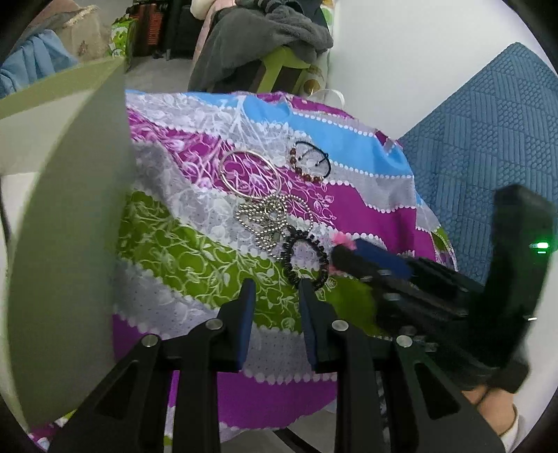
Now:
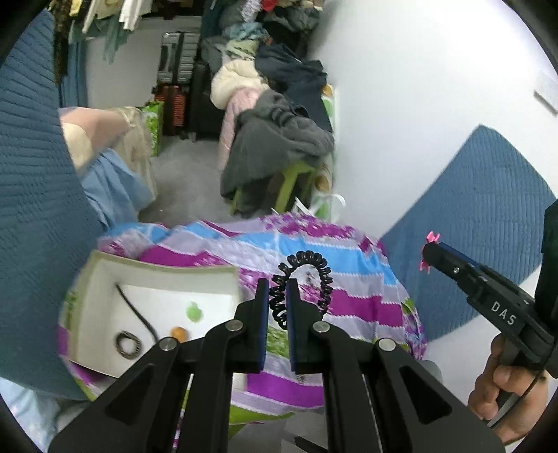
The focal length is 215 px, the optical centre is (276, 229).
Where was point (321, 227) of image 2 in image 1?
[314, 103]
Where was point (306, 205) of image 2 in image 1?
hidden
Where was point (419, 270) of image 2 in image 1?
[454, 188]
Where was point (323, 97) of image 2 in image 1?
[322, 6]
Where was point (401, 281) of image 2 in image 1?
[428, 203]
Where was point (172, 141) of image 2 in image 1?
[143, 60]
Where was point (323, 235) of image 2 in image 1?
[318, 110]
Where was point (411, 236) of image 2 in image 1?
[442, 141]
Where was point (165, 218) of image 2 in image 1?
hidden
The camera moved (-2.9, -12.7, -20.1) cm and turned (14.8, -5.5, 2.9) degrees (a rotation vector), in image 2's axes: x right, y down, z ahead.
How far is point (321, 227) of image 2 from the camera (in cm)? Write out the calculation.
Match in image 1: (314, 103)
Lens distortion: too large to triangulate
Estimated depth: about 56.2 cm
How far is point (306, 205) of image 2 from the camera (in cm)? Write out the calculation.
Match in image 1: hidden, so can't triangulate
Estimated depth: about 99.2 cm
